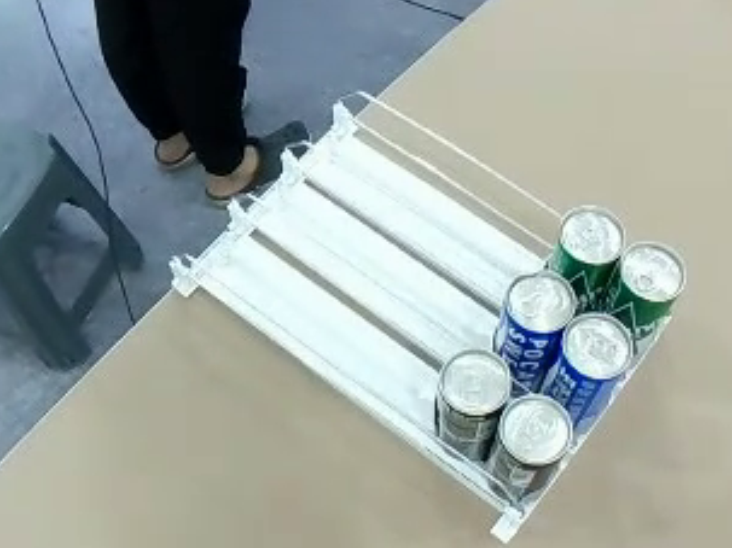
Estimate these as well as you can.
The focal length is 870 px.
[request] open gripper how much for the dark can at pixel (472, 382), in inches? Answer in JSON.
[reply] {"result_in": 1.8}
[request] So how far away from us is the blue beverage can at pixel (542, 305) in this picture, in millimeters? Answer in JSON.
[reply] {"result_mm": 617}
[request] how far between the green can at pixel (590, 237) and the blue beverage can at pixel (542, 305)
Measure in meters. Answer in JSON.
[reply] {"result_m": 0.071}
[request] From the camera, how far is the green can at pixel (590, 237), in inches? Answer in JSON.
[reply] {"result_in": 25.2}
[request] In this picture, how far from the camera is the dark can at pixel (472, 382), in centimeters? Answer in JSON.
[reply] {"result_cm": 61.4}
